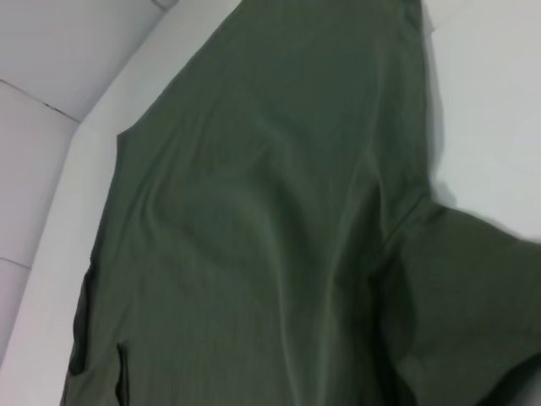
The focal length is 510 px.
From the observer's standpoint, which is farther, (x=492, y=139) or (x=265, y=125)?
(x=265, y=125)

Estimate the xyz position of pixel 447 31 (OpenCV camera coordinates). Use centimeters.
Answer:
(10.9, -11.0, 32.8)

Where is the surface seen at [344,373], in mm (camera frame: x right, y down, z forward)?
(36, 87, 268)

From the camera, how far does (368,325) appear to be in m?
0.266

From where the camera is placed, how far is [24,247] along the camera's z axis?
3.296 feet

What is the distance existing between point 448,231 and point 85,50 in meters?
0.954

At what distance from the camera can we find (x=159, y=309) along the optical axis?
0.474 m

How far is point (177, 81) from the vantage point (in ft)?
2.420

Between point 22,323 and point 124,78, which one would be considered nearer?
point 22,323

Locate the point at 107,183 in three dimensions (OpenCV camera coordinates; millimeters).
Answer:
(-261, -33, 801)

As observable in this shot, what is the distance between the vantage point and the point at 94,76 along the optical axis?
3.558 feet

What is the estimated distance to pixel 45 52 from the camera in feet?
3.382

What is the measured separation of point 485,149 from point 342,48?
18.8cm

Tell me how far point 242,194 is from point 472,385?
0.269m

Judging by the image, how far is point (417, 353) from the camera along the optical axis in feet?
0.792

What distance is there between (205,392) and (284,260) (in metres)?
0.110

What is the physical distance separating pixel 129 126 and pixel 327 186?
576 mm

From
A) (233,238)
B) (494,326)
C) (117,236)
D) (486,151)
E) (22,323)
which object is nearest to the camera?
(494,326)

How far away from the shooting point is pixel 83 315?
61.1cm

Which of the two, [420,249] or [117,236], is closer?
[420,249]

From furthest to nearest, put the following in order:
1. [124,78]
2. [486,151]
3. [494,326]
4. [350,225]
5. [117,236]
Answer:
[124,78] > [117,236] > [350,225] > [486,151] > [494,326]

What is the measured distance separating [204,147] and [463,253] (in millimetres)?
362

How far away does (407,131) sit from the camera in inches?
12.27
